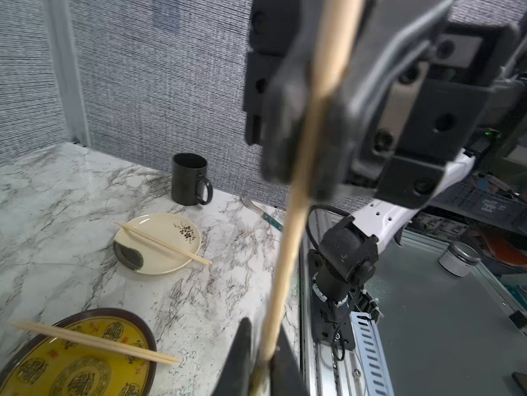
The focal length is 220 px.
Question: If the yellow plate at pixel [56, 367] were nudged away from the picture's centre line, which way would it travel, left or right?
Answer: left

Question: Should someone behind the camera, looking the same way, grab the small cream plate at pixel [170, 227] with their left or right hand if they want to reach across their body?
Answer: right

Question: Is a rightward sweep from the image centre the one that risks meeting the small cream plate at pixel [170, 227]?
Answer: no

